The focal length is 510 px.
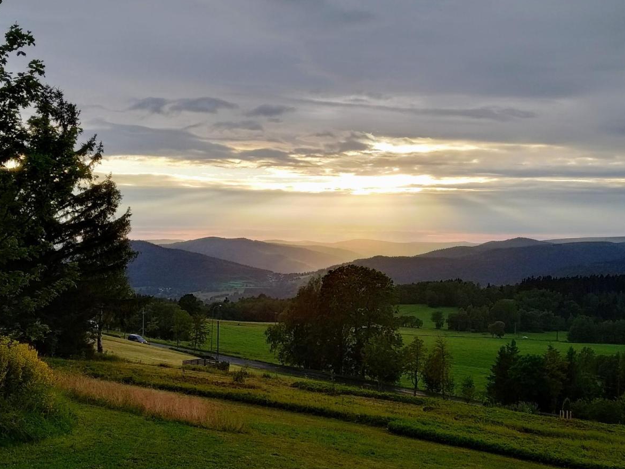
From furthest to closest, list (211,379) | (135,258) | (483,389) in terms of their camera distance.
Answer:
1. (483,389)
2. (135,258)
3. (211,379)

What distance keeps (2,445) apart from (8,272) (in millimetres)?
3609

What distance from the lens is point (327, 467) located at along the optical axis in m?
12.2

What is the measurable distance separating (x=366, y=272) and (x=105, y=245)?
31.6 meters

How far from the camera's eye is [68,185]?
11.5m

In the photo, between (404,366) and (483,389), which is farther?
(483,389)

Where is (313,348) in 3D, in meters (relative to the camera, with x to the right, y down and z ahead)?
(0.07, 13.94, 61.92)

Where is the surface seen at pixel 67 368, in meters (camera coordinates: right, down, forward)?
(-11.82, 6.44, 24.50)

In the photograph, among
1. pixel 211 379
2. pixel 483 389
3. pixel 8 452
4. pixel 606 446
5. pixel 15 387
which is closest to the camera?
pixel 8 452

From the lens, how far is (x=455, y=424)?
2195 centimetres

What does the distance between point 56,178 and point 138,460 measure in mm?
6980

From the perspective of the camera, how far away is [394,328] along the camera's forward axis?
56263 mm

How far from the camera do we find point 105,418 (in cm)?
1428

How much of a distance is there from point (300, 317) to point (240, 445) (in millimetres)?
51320

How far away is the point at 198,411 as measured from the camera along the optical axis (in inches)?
625

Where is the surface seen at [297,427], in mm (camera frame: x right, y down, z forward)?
(-538, 6726, 17726)

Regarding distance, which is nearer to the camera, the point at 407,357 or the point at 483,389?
the point at 407,357

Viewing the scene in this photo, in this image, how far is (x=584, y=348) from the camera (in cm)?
7945

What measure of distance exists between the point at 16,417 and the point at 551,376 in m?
58.8

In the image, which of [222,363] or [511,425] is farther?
[222,363]

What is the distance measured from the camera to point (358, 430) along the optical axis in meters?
19.2

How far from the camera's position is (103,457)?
1080 centimetres

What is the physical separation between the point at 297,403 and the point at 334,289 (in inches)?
1346
